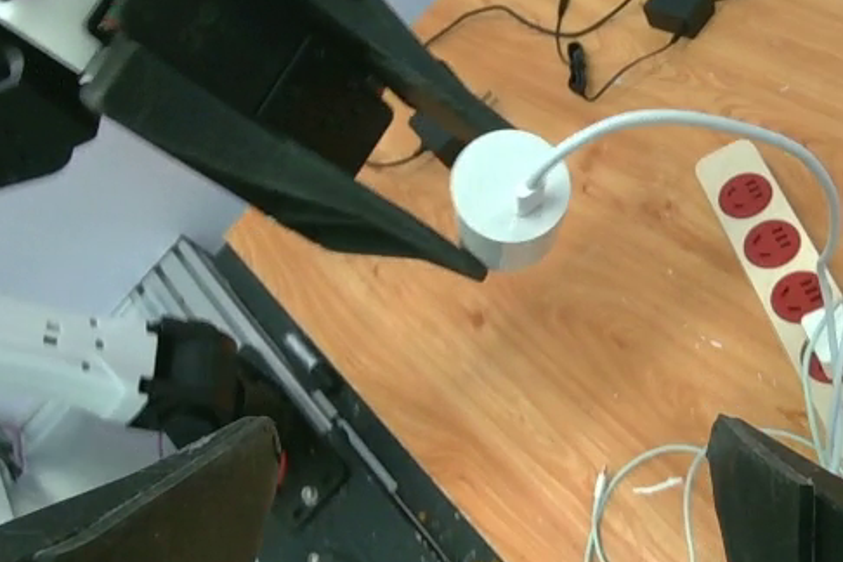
measured fingertip distance to the free socket located at (751, 196):
421 millimetres.
the power strip located at (781, 252) lateral side relative to the gripper:
Right.
the power strip located at (781, 252) along-axis offset from the jaw tips:
279 millimetres.
